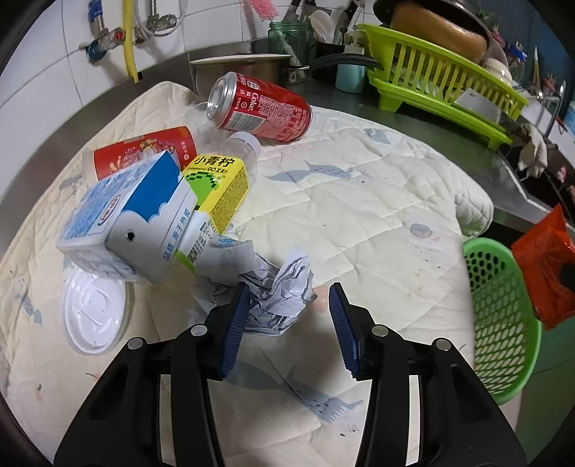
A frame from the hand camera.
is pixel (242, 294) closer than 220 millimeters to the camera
Yes.
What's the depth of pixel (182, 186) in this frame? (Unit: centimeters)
Its depth is about 11.6 centimeters.
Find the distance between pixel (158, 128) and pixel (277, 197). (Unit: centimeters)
Close to 29.2 centimeters.
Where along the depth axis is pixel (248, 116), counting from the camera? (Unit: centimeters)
I'd estimate 19.6 centimeters.
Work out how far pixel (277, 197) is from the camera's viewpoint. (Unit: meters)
The depth is 0.208 meters.
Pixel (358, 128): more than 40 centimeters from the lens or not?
No.
